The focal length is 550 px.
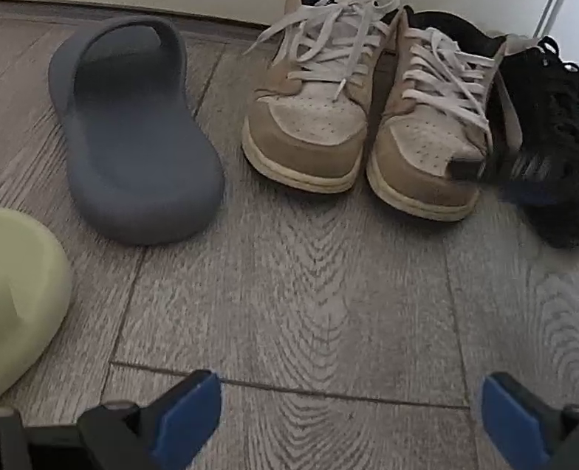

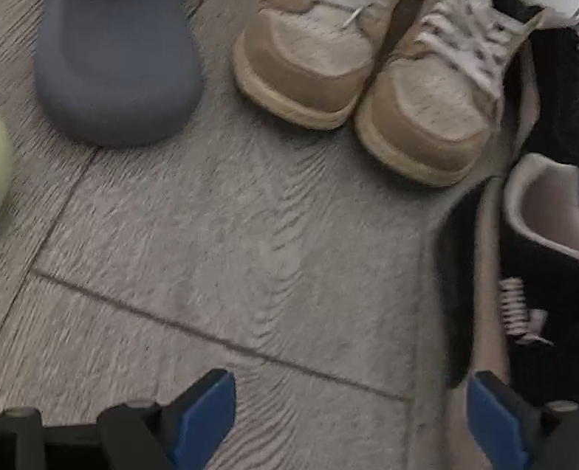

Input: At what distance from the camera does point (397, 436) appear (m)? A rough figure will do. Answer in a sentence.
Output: Measured from the camera, point (397, 436) is 0.24 m away.
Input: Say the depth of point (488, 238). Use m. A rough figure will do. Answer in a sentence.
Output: From the viewpoint of this photo, point (488, 238) is 0.26 m away.
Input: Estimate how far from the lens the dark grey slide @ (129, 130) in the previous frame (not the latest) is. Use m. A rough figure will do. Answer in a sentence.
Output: In camera coordinates, the dark grey slide @ (129, 130) in the previous frame (not the latest) has a depth of 0.36 m.
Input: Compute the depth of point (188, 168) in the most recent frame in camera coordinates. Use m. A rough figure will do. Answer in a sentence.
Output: The camera is separated from point (188, 168) in the most recent frame by 0.29 m.
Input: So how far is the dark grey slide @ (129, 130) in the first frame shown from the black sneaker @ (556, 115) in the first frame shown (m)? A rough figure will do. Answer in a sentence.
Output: Going straight from the dark grey slide @ (129, 130) in the first frame shown to the black sneaker @ (556, 115) in the first frame shown covers 0.33 m.
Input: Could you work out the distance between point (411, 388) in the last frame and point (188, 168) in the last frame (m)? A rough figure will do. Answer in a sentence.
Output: Measured in 3D, the distance from point (411, 388) in the last frame to point (188, 168) in the last frame is 0.16 m.
